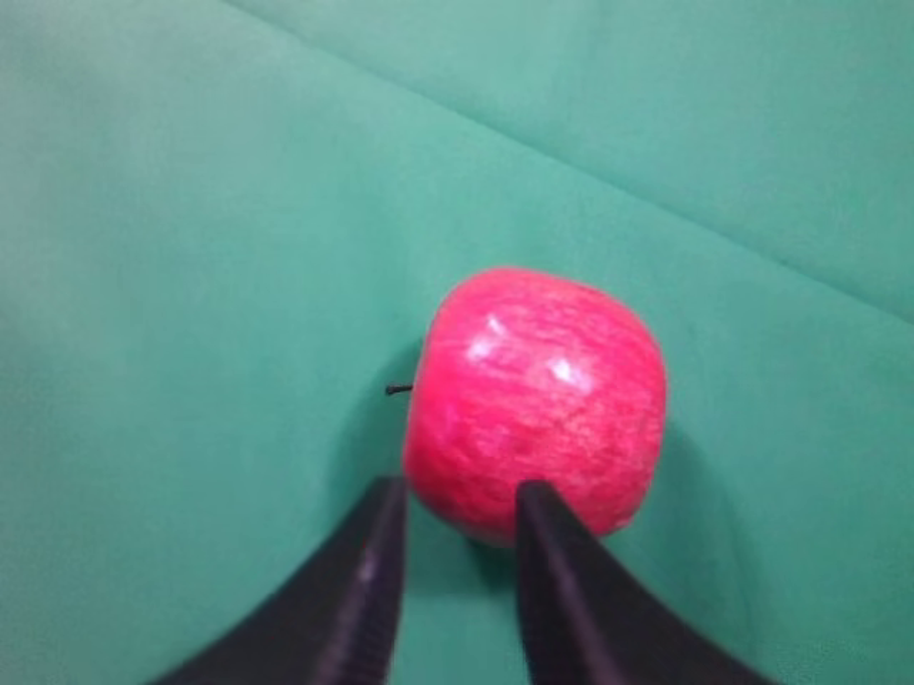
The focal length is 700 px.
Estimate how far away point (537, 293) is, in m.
0.183
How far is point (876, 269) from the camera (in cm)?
25.4
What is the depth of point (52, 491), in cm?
24.0
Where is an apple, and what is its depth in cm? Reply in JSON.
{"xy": [540, 381], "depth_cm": 17.1}
